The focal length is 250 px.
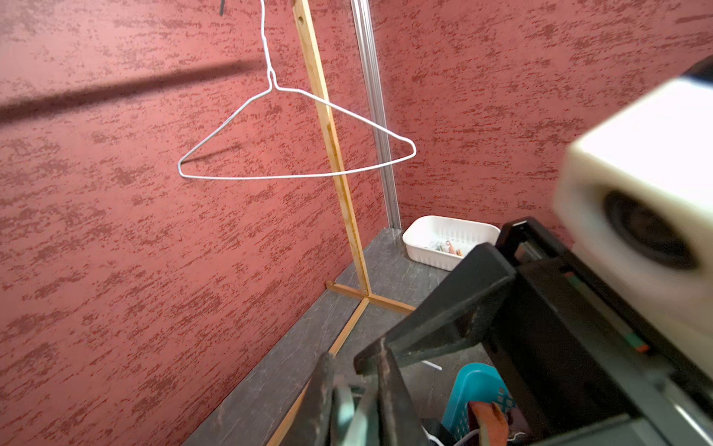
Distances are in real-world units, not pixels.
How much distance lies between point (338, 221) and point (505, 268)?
63.7cm

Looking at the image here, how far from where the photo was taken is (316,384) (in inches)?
2.99

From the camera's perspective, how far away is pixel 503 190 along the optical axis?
0.686 meters

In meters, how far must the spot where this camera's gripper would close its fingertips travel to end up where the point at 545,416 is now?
0.090

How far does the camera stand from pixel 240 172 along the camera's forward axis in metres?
0.489

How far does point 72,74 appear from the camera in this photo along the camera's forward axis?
0.309m

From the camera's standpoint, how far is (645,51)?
43.6 centimetres

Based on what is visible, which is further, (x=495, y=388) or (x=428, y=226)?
(x=428, y=226)

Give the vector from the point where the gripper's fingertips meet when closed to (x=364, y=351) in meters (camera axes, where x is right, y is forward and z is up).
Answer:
(0.004, 0.008, 0.000)

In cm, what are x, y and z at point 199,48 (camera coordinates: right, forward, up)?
(-25.2, 40.8, 26.5)

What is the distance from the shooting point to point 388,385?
2.90 inches

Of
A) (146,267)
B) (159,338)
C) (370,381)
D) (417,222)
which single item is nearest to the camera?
(370,381)

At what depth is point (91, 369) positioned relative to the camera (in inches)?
14.24

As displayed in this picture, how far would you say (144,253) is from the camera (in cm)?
39.0

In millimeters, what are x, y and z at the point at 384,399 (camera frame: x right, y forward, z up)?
(8, 68, -46)

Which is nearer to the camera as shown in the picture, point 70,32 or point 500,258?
point 500,258

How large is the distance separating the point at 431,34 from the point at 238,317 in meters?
0.764

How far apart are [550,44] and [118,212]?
0.816 metres

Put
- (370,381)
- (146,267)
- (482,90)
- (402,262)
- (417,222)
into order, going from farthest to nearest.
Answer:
(417,222) > (402,262) > (482,90) > (146,267) > (370,381)

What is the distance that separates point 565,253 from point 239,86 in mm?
532

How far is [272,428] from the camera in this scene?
0.447 meters

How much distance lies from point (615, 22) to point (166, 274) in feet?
2.880

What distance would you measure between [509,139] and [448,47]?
259 millimetres

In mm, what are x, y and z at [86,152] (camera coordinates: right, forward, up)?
(-350, 327, 84)

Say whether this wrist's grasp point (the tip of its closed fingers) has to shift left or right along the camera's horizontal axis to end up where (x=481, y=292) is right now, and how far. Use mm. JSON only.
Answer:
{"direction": "right", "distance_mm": 52}

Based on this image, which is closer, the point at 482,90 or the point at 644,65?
the point at 644,65

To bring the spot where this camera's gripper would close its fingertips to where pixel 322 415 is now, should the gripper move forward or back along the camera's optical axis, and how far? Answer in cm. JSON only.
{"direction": "back", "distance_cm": 3.2}
